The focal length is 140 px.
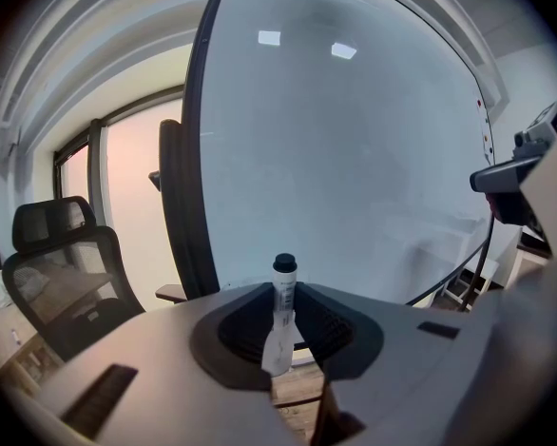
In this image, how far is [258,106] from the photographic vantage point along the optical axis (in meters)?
0.113

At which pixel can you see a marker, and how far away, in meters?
[283,300], 0.097 meters

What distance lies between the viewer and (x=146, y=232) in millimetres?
776

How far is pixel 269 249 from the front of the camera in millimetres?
148

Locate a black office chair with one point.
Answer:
(65,268)

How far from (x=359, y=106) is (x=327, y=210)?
0.132 meters

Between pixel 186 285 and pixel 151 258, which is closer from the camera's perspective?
pixel 186 285

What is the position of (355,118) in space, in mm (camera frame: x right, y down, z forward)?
(87, -117, 127)

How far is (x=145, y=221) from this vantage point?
0.760 meters

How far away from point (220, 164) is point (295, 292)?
0.126 metres

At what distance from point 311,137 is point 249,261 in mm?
143

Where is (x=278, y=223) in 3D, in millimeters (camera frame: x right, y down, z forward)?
(0, 0, 143)

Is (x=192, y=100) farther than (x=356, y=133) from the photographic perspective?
No

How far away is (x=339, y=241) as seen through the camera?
0.157m

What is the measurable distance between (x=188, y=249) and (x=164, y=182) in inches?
2.67

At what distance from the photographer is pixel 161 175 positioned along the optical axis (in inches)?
4.13

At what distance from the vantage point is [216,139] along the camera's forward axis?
0.381 ft

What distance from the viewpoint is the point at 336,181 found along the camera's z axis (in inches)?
5.55
